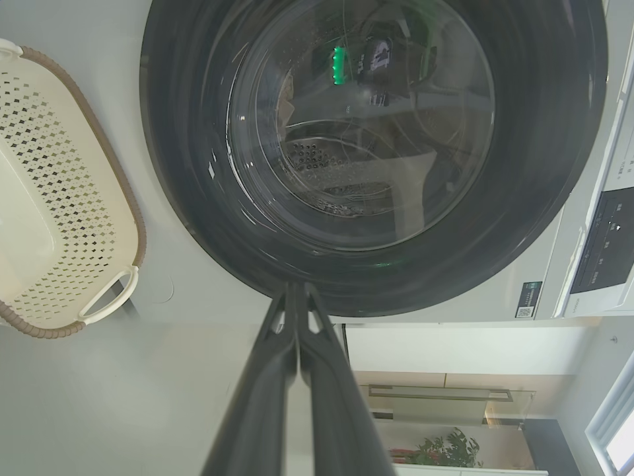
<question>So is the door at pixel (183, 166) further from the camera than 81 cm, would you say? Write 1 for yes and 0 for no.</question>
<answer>0</answer>
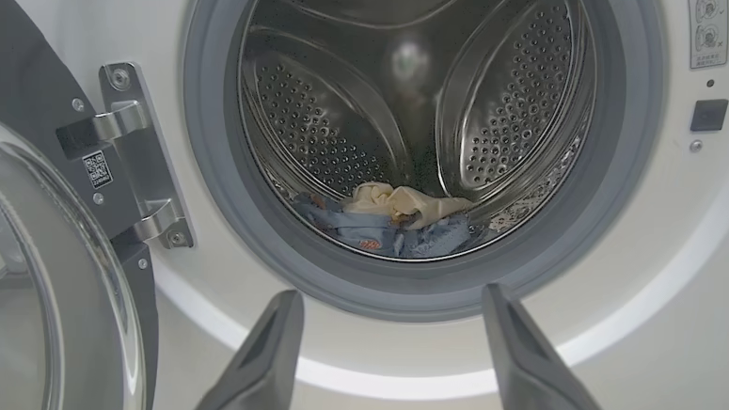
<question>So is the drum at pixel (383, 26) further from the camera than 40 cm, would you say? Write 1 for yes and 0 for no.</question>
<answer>1</answer>
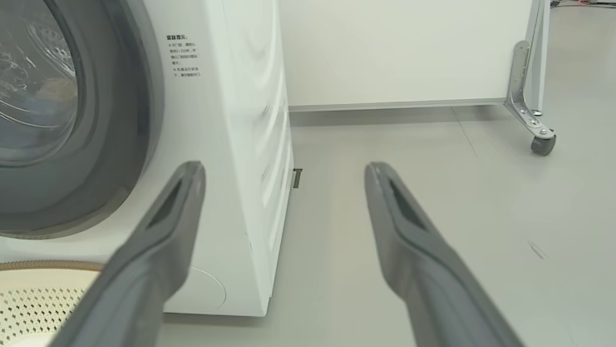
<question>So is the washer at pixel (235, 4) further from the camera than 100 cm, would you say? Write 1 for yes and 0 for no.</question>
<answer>0</answer>
